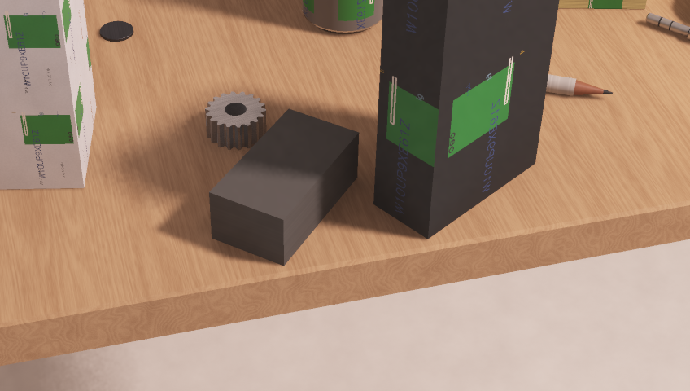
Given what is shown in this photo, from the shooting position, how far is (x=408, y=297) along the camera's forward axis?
6.201 feet

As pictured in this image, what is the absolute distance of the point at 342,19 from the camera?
82.9 centimetres

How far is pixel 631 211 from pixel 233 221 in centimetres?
21.4

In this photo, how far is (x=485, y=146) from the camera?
69.3cm

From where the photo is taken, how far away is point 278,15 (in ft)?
2.811

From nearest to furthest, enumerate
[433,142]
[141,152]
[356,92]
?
[433,142], [141,152], [356,92]

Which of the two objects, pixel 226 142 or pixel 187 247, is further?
pixel 226 142

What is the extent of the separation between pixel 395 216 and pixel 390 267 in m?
0.030

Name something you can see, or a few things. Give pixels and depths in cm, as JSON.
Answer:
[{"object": "gear", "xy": [235, 120], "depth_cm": 74.4}, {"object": "block", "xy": [284, 186], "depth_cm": 67.7}]

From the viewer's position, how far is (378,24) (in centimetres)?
85.1

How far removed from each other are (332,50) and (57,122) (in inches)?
7.97

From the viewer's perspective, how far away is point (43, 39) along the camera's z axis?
2.159ft

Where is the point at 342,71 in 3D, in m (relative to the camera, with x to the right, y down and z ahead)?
(-0.001, -0.075, 0.811)

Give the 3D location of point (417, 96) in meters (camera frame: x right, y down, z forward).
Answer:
(0.035, -0.048, 0.648)

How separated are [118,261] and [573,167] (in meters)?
0.256

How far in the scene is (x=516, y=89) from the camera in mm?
688

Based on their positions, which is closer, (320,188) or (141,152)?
(320,188)

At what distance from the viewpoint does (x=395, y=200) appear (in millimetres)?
699
